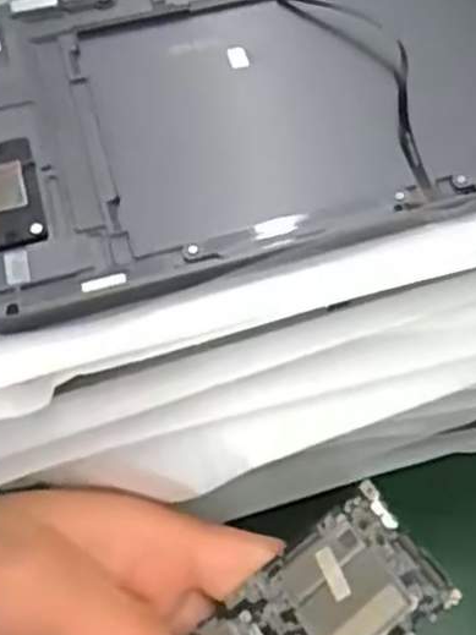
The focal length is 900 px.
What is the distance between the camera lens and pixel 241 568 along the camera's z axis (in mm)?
278

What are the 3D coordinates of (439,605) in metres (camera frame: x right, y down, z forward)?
(0.057, 0.079, 0.257)

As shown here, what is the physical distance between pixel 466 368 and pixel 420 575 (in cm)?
5.9

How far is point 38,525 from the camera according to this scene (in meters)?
0.263

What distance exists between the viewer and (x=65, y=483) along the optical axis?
0.894 feet

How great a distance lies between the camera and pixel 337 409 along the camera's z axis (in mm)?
257

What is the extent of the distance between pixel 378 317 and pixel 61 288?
0.280 feet

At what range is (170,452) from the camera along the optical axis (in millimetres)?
259

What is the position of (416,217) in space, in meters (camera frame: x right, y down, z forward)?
(0.050, -0.028, 0.247)

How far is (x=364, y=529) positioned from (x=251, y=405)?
5.4 centimetres

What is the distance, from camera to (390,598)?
0.853ft

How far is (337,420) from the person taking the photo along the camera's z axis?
0.847 feet

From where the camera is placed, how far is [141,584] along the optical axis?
0.265m

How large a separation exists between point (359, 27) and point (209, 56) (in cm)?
5.0

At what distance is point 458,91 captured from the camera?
0.275m

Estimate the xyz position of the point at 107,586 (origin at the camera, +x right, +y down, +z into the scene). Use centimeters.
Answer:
(-3.5, 7.1, 25.7)

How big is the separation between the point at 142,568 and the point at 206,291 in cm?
8.4

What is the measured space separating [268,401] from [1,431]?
0.231 feet
